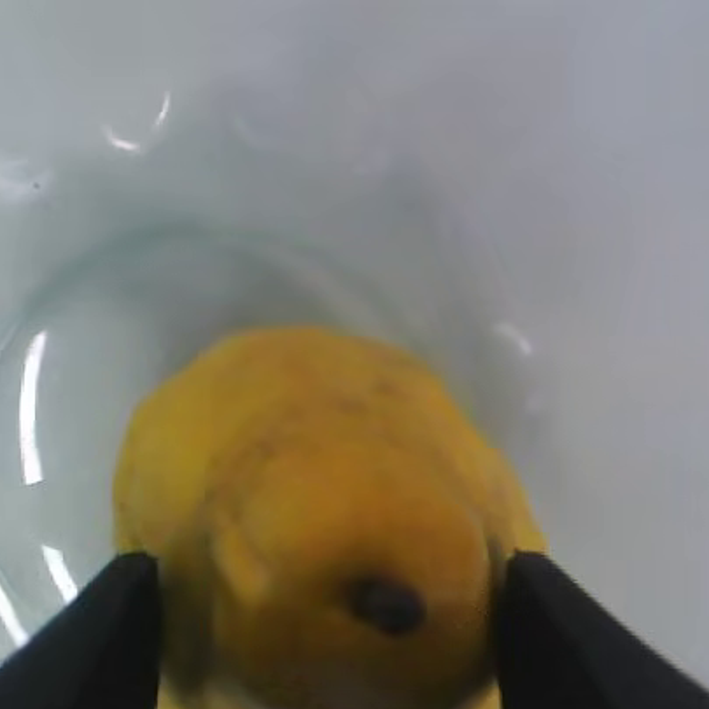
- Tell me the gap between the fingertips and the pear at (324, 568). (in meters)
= 0.021
